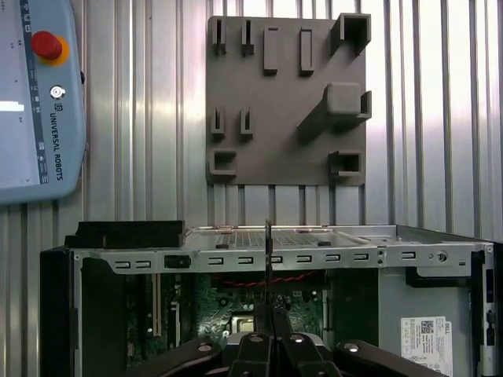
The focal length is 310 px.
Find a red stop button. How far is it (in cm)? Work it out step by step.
Location: (45, 45)
Edges: (40, 57), (52, 33)
Apparent size = √((52 − 40)² + (57 − 33)²) = 27 px
Real size ≈ 2.9 cm
Depth = focal length × real size / apparent size = 310 × 2.9 / 27 = 33.3 cm
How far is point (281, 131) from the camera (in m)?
0.40
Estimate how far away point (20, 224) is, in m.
0.39
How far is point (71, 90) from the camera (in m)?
0.36
